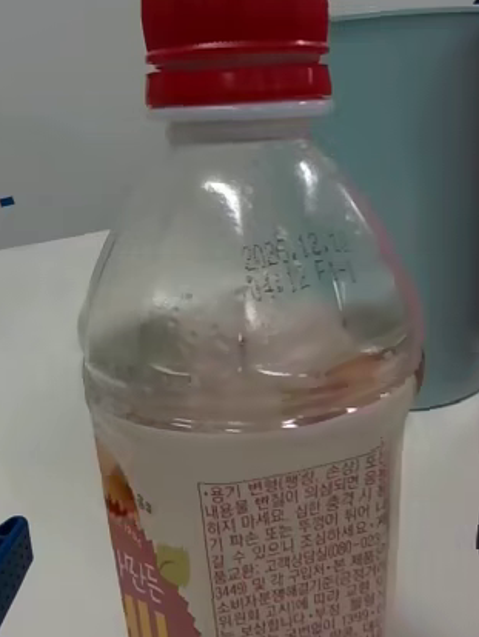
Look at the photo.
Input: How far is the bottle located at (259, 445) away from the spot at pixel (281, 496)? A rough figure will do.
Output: 0.01 m
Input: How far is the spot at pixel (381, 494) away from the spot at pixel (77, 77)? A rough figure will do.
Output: 1.44 m
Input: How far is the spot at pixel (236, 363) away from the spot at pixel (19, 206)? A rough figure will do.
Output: 1.39 m
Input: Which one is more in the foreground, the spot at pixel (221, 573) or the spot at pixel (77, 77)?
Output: the spot at pixel (221, 573)
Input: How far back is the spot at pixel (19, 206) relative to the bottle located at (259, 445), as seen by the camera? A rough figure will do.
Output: 1.28 m
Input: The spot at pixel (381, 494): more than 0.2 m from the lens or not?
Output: no
